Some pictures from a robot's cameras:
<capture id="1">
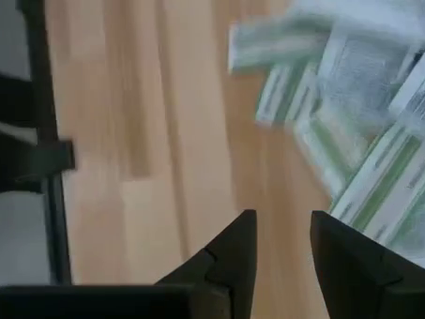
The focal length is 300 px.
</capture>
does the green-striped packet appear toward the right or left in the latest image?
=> right
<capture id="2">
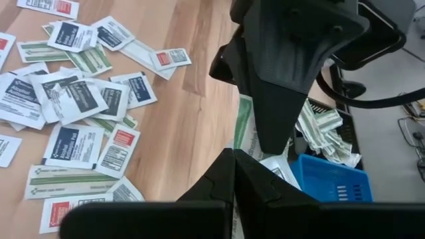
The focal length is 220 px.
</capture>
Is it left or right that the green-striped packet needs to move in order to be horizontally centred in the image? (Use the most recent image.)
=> right
